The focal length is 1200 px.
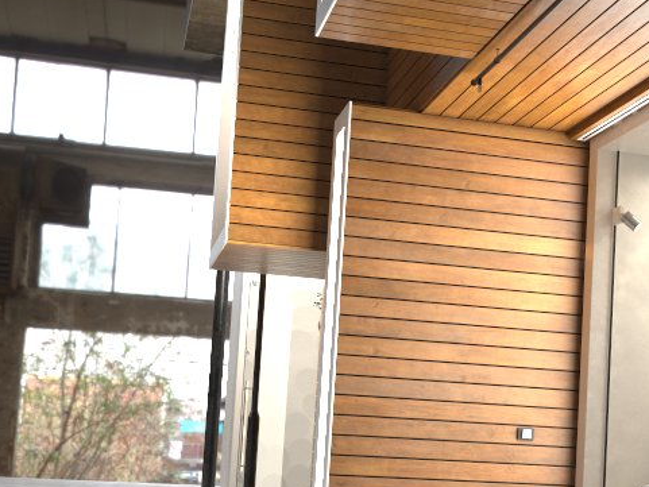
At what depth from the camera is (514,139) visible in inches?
333

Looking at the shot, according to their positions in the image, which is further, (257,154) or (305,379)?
(305,379)

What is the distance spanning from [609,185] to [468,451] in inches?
83.1

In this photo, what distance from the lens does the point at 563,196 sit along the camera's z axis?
27.7 ft

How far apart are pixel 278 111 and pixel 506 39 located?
2.98m

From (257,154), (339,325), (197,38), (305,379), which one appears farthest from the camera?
(197,38)

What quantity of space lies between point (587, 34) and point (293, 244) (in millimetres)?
3389

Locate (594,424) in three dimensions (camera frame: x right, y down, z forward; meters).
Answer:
(1.85, 1.24, 8.04)

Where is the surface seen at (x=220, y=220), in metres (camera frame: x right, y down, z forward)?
(-0.90, -0.19, 10.67)

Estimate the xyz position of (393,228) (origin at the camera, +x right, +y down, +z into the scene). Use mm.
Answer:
(471, -100, 8189)

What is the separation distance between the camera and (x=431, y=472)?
798 cm

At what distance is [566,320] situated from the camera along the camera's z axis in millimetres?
8303

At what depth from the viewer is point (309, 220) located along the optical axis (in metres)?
9.31

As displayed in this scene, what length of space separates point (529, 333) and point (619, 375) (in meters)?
0.69

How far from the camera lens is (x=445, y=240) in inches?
324

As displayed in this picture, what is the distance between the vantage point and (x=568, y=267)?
837cm

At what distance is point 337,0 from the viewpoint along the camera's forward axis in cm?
639

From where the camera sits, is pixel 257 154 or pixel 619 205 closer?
pixel 619 205

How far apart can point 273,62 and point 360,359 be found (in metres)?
2.67

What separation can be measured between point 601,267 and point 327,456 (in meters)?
2.31

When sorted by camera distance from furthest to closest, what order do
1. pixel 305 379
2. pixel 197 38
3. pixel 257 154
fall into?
1. pixel 197 38
2. pixel 305 379
3. pixel 257 154

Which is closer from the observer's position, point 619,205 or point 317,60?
point 619,205

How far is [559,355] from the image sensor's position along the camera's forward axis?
325 inches
